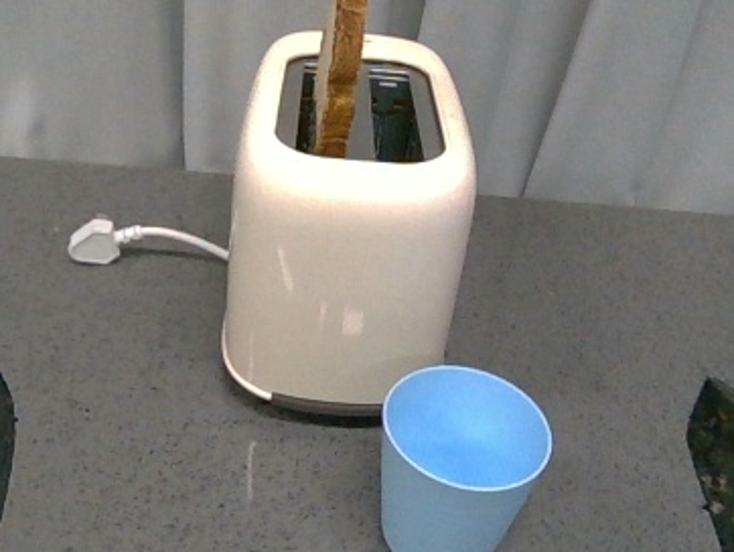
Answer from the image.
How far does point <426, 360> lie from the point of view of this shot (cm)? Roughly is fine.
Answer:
About 47 centimeters
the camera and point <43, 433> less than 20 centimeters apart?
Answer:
No
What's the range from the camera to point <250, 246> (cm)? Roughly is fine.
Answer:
About 43 centimeters
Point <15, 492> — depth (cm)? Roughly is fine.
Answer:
About 42 centimeters
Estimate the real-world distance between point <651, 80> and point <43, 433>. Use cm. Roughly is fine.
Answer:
About 53 centimeters
